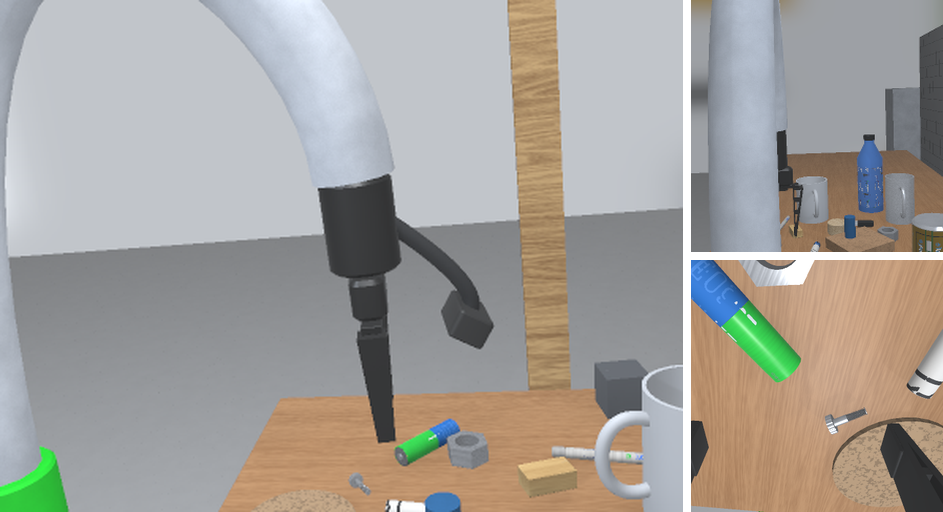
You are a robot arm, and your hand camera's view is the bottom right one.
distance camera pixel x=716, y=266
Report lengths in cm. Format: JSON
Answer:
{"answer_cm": 9.4}
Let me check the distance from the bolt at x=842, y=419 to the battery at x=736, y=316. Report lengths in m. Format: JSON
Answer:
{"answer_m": 0.084}
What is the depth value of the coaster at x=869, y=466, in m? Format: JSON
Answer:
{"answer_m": 0.173}
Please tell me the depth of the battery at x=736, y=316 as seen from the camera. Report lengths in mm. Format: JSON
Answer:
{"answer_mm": 98}
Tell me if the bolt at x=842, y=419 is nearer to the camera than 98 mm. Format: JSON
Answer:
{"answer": false}
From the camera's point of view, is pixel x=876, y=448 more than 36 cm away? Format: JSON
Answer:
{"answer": false}
